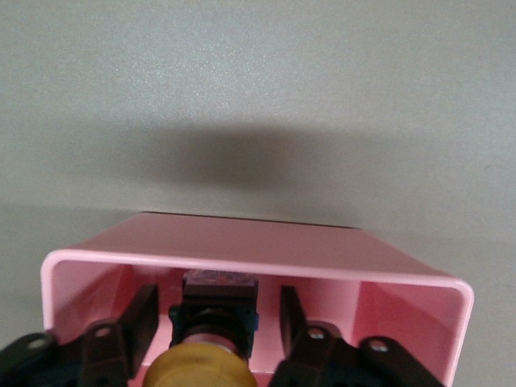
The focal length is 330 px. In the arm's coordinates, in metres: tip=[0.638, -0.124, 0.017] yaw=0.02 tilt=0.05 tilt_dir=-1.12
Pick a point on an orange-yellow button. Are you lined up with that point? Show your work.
Orange-yellow button: pixel (207, 365)
Going straight down, the gripper lands at: (222, 284)
Offset right in the picture ≈ -0.002 m
Offset up in the picture ≈ 0.014 m (measured in the arm's xy plane; from this camera angle, the point appears below the landing spot)
Picture right, in the arm's axes = (cos(yaw), sin(yaw)) = (cos(0.02), sin(0.02)) = (1.000, 0.020)
Picture up, in the arm's axes = (-sin(yaw), cos(yaw)) = (-0.020, 1.000)
Move = offset right · picture right + offset up · picture up = -0.002 · (1.000, 0.020) + 0.014 · (-0.020, 1.000) = (-0.002, 0.014) m
Target = tip + move = (0.638, -0.124) + (-0.002, 0.014) = (0.636, -0.110) m
Distance to move = √((-0.002)² + 0.014²) = 0.014 m
Lined up (within 0.02 m)? 0.014 < 0.02, so yes
